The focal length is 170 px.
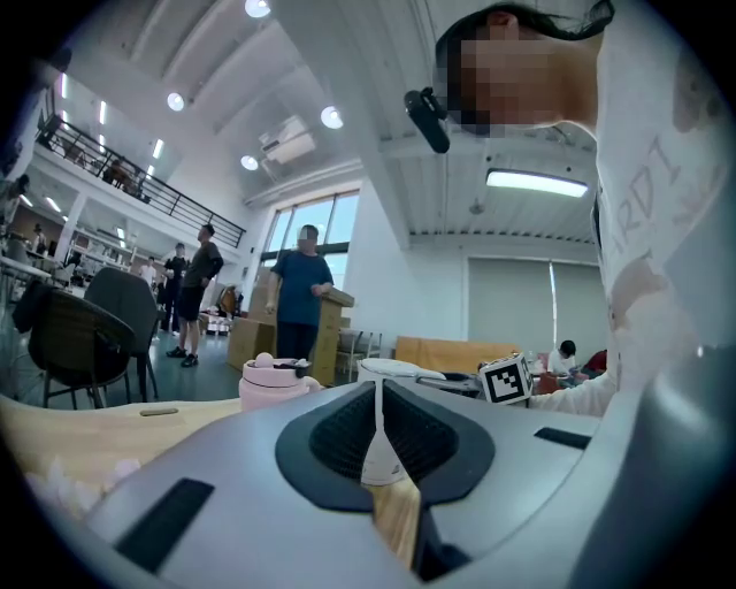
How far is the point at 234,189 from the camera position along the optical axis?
4495 millimetres

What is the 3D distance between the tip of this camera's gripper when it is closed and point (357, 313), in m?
3.045

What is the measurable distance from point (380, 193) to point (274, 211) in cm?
511.2

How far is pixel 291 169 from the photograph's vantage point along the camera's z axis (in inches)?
171.77

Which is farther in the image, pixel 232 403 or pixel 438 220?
pixel 438 220

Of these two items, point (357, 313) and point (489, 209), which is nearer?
point (489, 209)

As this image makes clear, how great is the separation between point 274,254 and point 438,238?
4.543 m

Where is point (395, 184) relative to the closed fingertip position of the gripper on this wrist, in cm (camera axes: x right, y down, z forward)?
(28.1, -141.9, 182.4)

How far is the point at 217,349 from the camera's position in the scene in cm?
252.9

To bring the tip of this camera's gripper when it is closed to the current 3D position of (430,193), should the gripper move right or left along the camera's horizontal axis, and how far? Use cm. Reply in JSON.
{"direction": "right", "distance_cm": 80.5}

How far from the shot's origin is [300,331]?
159.7cm

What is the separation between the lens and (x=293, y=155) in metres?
3.822

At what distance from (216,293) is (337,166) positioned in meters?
5.221

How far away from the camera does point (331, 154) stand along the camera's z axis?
12.762ft

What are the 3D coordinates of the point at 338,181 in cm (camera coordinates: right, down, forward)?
(-89.8, -309.1, 419.4)

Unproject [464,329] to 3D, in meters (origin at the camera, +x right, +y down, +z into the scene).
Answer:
(1.501, 0.572, 2.604)

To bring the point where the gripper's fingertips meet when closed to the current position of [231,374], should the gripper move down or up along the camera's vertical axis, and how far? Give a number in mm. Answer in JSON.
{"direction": "down", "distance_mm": 936}

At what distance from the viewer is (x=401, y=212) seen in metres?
2.373

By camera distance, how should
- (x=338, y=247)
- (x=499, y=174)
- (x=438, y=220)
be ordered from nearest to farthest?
1. (x=499, y=174)
2. (x=438, y=220)
3. (x=338, y=247)

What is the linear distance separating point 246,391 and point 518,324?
11.369 feet

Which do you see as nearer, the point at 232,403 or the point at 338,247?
the point at 232,403

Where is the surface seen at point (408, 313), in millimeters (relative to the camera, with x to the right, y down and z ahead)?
(631, 323, 2902)

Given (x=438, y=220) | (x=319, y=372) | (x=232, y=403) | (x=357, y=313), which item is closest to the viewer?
(x=232, y=403)

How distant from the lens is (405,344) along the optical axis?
2.663 meters

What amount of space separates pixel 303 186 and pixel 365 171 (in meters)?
1.987

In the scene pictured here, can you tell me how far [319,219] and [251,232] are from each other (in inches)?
112.70

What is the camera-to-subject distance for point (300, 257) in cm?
161.1
